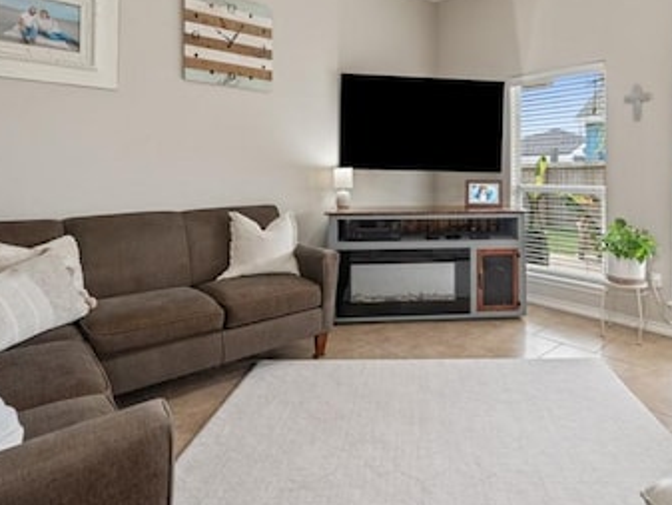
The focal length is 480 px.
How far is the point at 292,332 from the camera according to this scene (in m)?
3.05

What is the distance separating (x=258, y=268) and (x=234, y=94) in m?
1.30

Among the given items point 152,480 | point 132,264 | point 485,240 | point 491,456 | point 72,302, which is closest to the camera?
point 152,480

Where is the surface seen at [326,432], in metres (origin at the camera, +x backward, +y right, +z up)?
(-2.30, 0.00, -0.77)

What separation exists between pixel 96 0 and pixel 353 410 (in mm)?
2746

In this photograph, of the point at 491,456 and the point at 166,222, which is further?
the point at 166,222

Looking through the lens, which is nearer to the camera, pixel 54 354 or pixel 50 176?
pixel 54 354

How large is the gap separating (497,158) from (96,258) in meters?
2.89

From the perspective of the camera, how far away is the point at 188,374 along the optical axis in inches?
112

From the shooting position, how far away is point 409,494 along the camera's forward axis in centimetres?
181

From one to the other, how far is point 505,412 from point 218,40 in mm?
3003

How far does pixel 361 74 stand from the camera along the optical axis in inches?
158

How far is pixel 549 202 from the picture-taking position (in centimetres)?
391

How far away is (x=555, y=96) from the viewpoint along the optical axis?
3697 mm

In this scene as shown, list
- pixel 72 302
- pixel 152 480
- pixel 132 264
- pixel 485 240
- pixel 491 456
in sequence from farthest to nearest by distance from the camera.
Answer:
pixel 485 240, pixel 132 264, pixel 72 302, pixel 491 456, pixel 152 480

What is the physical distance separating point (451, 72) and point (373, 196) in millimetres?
1484

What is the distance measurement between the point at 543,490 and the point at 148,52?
3245 millimetres

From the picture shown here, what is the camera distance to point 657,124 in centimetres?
294

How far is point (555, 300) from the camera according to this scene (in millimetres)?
3902

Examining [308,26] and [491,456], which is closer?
[491,456]

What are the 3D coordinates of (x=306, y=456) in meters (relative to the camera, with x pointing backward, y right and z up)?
(-2.13, -0.08, -0.80)

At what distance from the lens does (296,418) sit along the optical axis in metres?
2.45

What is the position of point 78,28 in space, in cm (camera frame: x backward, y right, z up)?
(-299, -143, 132)
